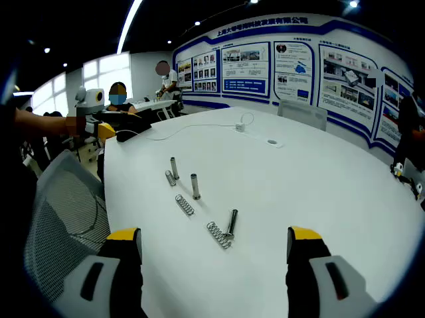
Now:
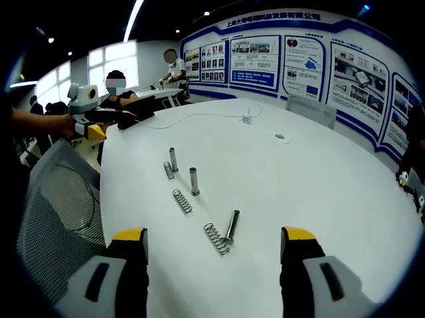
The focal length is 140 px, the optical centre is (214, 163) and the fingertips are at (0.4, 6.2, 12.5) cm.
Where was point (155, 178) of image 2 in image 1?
[157, 186]
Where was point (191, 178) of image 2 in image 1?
[192, 183]
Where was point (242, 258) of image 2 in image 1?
[244, 252]
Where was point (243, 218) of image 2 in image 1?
[241, 217]
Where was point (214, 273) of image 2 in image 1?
[218, 266]
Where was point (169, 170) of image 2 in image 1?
[171, 178]
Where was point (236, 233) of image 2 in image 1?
[236, 229]
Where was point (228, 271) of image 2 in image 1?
[230, 265]
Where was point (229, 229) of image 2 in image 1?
[229, 226]
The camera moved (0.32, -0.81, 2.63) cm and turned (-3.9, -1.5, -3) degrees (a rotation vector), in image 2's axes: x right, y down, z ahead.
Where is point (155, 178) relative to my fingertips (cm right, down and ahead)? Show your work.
In image 1: (157, 186)
Lens distortion: small
Without the rotation = (157, 186) rotated by (3.9, 1.5, 3) degrees = (161, 173)
Disparity in x = 161 - 155 = 6 px, too small to triangulate
Estimated depth ≈ 29.3 cm
Right of the camera ≈ -13.4 cm
Down from the camera ≈ 3.3 cm
Offset = (right, down, depth) - fingertips = (-13.4, 3.3, 29.3) - (0.4, 6.2, 12.5) = (-13.8, -2.9, 16.8) cm
Would closing now pinch that exact spot? no
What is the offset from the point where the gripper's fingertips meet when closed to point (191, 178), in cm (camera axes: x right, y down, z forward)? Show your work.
In image 1: (192, 183)
Lens distortion: small
Without the rotation = (192, 183) rotated by (3.9, 1.5, 3) degrees = (195, 172)
Disparity in y = 172 - 178 = -6 px, too small to triangulate
Estimated depth ≈ 23.6 cm
Right of the camera = (x - centre x) · depth / focal length = (191 - 214) · 23.6 / 140 = -3.9 cm
Down from the camera = (y - centre y) · depth / focal length = (178 - 163) · 23.6 / 140 = 2.5 cm
Offset = (right, down, depth) - fingertips = (-3.9, 2.5, 23.6) - (0.4, 6.2, 12.5) = (-4.3, -3.7, 11.1) cm
Would closing now pinch that exact spot? no
